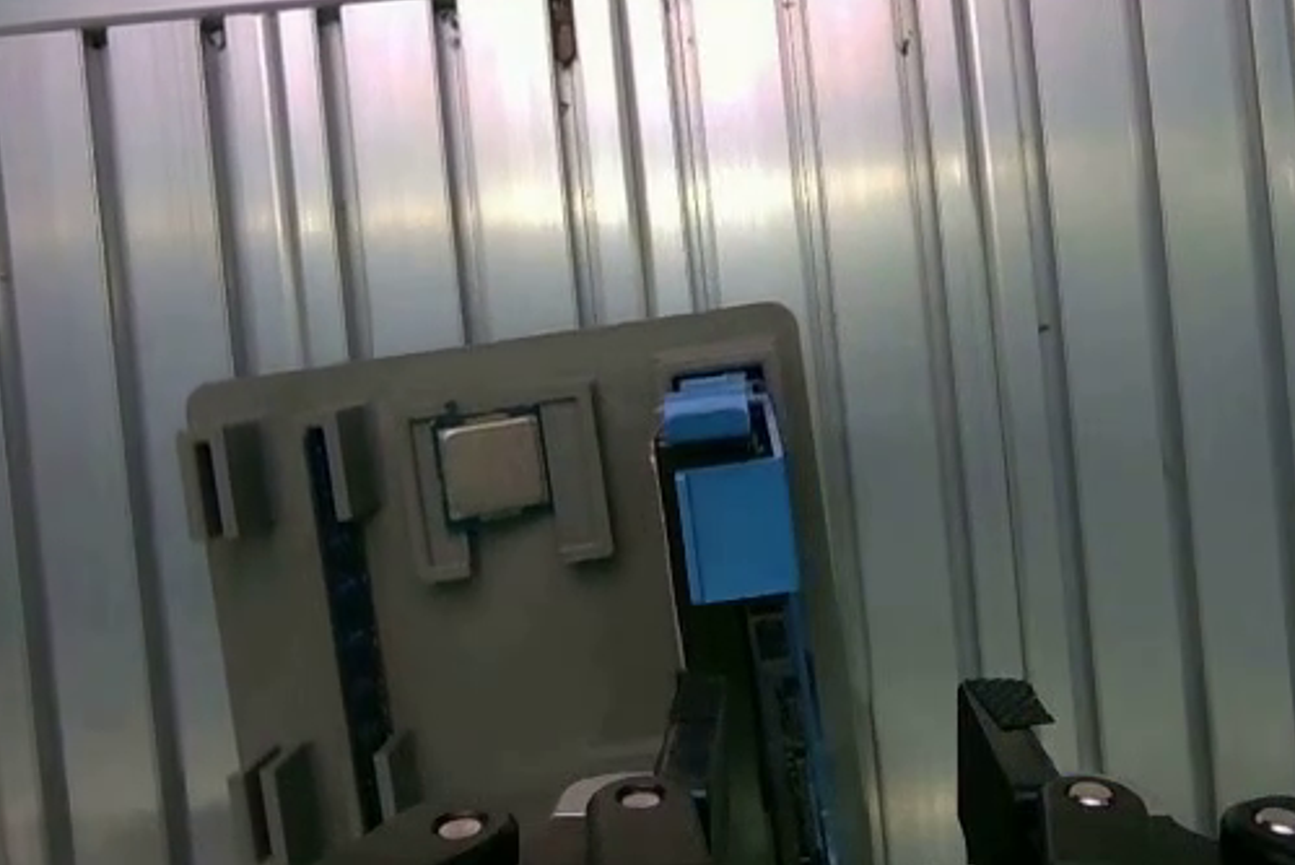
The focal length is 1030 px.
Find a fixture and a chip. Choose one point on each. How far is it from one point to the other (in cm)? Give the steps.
Fixture: pixel (504, 705), depth ≈ 34.8 cm
Chip: pixel (494, 463), depth ≈ 33.8 cm
Gap in the image plane ≈ 8.3 cm
Depth gap = 34.8 − 33.8 = 1.0 cm
Distance = √(gap in the image plane² + depth gap²) = √(8.3² + 1.0²) = 8.4 cm
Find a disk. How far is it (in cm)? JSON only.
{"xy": [735, 539], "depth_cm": 19.8}
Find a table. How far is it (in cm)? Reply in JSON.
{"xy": [1205, 211], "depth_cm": 36.7}
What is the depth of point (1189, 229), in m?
0.37
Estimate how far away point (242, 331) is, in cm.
35.6
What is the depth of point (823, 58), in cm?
36.1
